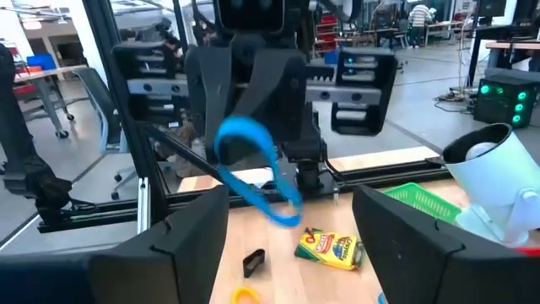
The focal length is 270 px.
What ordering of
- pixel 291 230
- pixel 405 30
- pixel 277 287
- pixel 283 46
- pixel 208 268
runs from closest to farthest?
pixel 208 268, pixel 283 46, pixel 277 287, pixel 291 230, pixel 405 30

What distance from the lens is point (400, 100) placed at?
13.647 feet

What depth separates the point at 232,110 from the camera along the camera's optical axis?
14.5cm

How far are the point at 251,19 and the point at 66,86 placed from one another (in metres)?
6.133

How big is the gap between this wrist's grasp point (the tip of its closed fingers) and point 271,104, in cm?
7.7

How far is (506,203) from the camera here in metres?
0.424

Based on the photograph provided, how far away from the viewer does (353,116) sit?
0.642 ft

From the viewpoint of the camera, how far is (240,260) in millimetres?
494

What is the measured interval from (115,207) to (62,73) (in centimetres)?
506.4

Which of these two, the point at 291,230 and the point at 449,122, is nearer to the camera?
the point at 291,230

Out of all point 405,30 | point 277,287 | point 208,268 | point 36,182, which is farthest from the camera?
point 405,30

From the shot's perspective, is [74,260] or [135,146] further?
[135,146]

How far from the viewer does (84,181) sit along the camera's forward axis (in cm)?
284.0

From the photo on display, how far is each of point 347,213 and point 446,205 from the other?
7.25 inches

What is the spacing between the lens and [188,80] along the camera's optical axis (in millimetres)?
168

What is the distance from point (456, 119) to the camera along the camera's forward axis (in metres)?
3.215

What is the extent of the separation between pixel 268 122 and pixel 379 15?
218.98 inches

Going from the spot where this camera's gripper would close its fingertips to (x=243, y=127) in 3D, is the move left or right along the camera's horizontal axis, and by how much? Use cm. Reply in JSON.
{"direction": "left", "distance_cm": 2.2}

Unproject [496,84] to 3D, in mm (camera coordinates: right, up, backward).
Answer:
(2424, 710, -2892)

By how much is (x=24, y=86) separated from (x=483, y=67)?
6940 millimetres

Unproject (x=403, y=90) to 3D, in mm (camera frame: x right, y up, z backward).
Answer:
(2252, 1003, -4560)

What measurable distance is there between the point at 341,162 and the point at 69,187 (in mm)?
705

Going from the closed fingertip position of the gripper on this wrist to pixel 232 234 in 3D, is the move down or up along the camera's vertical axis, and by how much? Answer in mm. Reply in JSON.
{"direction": "down", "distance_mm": 153}

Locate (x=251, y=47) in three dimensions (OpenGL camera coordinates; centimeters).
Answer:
(-1.1, 6.6, -17.6)

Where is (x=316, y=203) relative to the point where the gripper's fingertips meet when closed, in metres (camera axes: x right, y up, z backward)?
(0.099, -0.103, -0.520)

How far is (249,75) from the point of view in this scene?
18.3 cm
